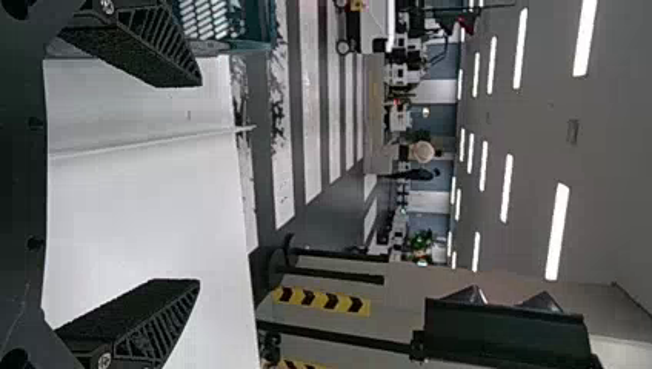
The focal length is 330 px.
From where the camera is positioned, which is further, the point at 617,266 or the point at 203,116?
the point at 617,266

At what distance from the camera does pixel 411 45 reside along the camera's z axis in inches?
365.03

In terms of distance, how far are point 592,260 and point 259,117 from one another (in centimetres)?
324.9

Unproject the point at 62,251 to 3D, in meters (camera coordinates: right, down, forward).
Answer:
(-0.286, 0.074, 0.357)

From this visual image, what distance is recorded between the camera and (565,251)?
361.7cm

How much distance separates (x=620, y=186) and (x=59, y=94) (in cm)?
357.3

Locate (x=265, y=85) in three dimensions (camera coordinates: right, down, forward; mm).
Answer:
(-445, -715, 2436)

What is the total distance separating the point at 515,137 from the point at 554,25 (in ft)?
6.444

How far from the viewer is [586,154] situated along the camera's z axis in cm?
325.7

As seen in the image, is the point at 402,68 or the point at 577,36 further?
the point at 402,68

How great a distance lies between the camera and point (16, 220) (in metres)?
0.120

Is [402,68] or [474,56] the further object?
[474,56]

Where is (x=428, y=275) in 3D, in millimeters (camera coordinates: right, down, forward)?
(907, 828, 2957)

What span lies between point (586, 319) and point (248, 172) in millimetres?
2527

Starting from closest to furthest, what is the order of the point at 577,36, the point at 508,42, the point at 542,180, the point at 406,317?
the point at 406,317
the point at 577,36
the point at 542,180
the point at 508,42

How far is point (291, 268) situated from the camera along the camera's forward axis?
263.2 centimetres

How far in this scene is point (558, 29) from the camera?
4090mm

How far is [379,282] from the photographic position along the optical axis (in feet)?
7.961

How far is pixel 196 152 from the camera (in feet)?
1.845

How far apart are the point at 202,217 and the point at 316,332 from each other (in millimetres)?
1401

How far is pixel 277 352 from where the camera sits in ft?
8.798

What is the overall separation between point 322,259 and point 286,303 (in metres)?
0.765

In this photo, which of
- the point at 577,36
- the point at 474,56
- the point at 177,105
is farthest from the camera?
the point at 474,56
